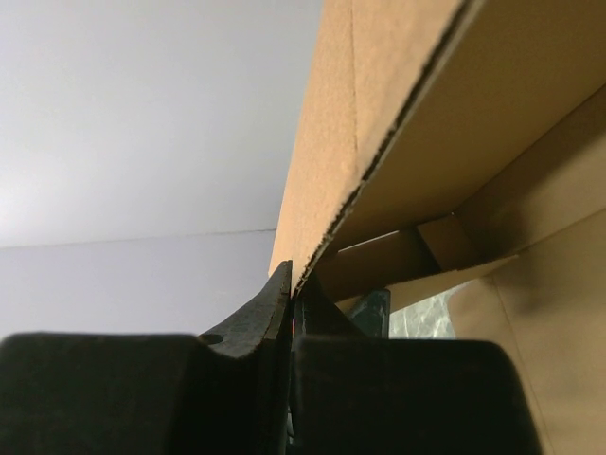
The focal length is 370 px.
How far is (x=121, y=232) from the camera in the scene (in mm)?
878

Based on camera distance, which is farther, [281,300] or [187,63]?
[187,63]

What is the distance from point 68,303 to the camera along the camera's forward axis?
79.0cm

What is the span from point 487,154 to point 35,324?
888mm

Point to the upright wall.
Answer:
[322, 142]

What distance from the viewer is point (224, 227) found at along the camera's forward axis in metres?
0.95

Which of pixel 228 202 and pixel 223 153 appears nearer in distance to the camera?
pixel 223 153

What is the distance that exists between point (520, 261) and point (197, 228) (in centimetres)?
77.5

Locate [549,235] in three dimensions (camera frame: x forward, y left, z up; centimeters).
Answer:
(26.3, -17.1, -0.7)

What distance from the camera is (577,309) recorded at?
24.7cm

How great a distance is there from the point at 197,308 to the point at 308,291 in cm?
79.2

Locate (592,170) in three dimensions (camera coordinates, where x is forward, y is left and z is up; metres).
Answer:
(0.231, -0.177, 0.035)

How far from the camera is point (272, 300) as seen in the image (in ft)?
0.33

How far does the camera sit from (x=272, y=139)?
707 mm

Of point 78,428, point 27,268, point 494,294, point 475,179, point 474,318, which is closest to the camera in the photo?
point 78,428

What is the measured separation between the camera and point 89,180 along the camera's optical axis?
2.300ft

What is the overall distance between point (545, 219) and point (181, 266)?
2.576ft

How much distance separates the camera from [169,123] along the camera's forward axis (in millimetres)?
622
